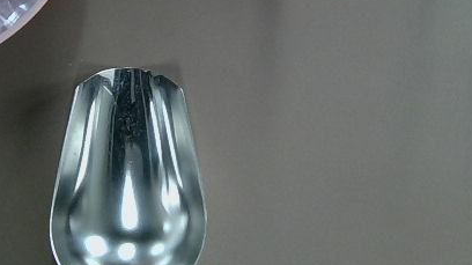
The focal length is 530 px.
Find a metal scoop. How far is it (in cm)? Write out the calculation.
Location: (130, 206)
Edge pixels: (51, 215), (205, 215)
Size in the image = 205 - 51 = 154 px
True size ≈ 9.6 cm
Distance = focal length × true size / size in the image = 530 × 9.6 / 154 = 33.0 cm
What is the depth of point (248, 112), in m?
0.38
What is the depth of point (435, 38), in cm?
38.3
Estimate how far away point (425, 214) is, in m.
0.39
